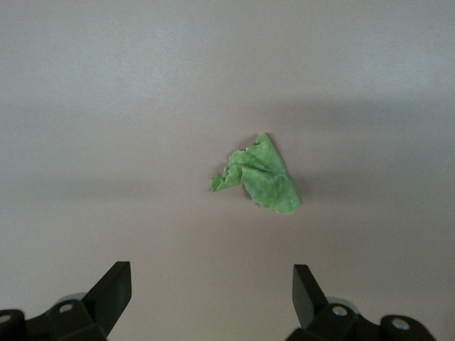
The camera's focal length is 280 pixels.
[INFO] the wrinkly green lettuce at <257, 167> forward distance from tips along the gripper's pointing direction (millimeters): 191
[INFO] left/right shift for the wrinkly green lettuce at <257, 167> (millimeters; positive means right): 44
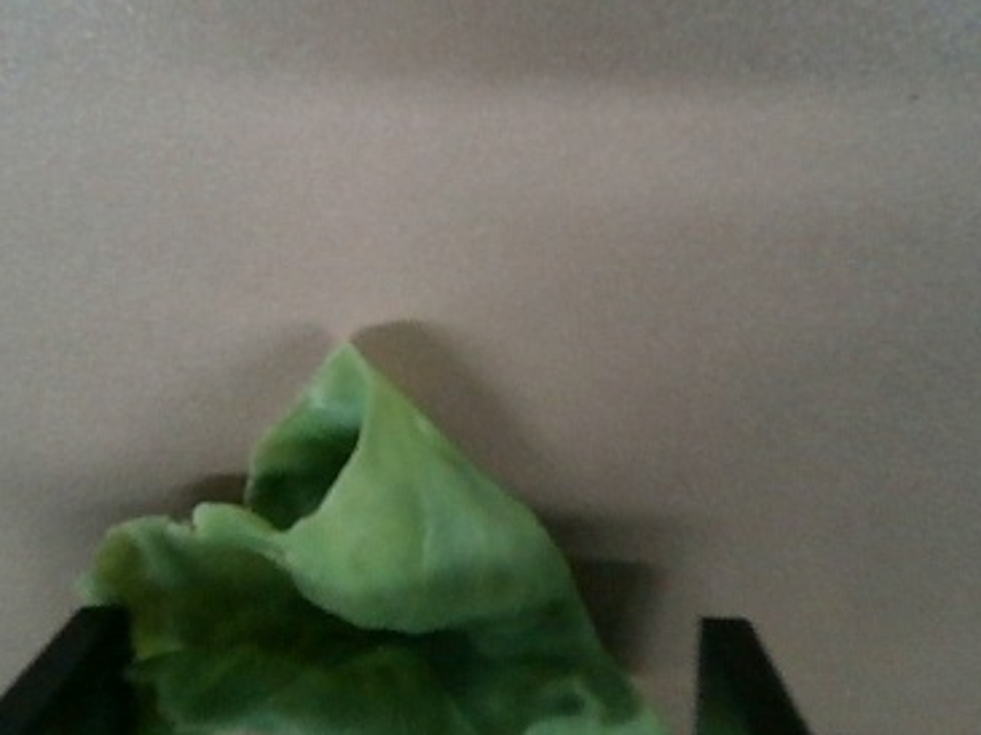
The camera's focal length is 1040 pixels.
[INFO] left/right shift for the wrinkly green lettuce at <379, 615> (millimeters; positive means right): -2
